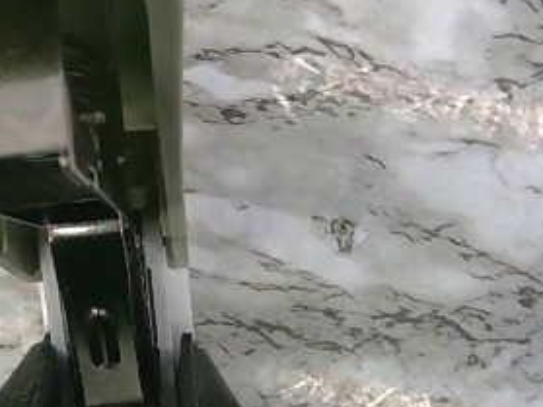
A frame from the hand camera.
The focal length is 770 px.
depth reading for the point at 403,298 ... 6.5 inches
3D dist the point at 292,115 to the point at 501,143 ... 1.7 inches
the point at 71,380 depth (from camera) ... 4.9 inches
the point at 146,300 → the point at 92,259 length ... 0.6 inches
